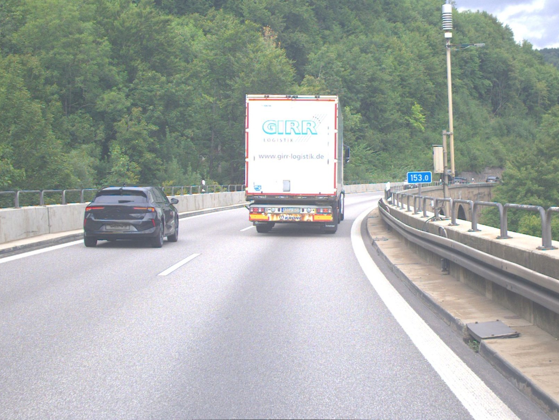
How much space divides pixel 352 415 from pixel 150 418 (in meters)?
1.33

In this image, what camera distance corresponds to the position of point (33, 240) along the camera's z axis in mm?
26379

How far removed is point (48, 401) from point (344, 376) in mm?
2447

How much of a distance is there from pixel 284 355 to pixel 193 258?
41.1ft

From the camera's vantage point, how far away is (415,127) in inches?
1054

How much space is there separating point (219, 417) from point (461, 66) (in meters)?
13.7

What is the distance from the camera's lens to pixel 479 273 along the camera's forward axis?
1561cm

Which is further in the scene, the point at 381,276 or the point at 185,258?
the point at 185,258

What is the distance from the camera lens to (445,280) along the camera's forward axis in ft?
55.5

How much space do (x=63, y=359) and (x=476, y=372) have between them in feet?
11.4

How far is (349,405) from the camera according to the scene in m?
8.33

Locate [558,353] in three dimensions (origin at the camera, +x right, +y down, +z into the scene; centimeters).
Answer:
(228, 116, 978)

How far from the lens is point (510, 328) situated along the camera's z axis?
37.1ft

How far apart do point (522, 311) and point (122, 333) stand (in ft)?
13.7

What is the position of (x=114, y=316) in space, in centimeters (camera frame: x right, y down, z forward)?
(-187, 119, 1351)

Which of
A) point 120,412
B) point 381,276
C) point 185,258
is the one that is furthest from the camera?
point 185,258

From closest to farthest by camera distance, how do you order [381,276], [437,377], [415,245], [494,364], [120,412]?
[120,412] → [437,377] → [494,364] → [381,276] → [415,245]

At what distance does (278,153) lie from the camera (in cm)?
3230

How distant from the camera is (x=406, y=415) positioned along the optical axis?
8.03 metres

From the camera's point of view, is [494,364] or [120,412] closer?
[120,412]

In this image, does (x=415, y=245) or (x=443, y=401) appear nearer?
(x=443, y=401)

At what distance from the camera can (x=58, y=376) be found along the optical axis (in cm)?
936

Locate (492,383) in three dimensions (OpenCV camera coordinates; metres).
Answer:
(1.65, 1.33, 9.27)
